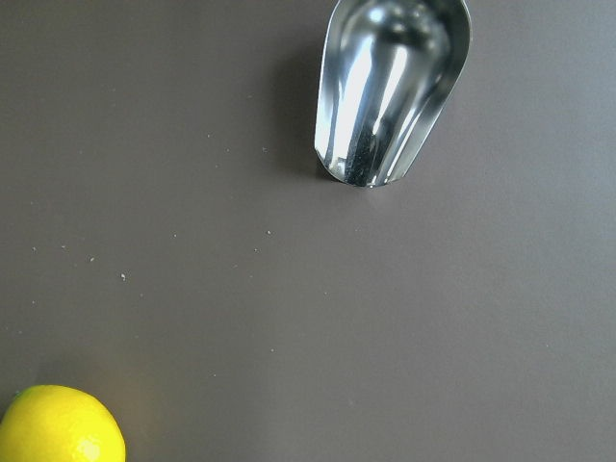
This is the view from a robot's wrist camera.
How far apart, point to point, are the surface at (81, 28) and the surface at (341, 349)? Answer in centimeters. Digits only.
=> 32.3
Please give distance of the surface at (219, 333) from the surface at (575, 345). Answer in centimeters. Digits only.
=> 26.2
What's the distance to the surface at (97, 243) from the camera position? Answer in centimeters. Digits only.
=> 33.9
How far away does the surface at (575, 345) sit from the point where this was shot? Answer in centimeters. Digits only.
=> 32.6
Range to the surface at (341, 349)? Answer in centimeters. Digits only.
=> 33.0
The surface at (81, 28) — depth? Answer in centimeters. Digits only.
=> 35.2
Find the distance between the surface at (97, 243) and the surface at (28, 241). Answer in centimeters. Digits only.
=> 5.4
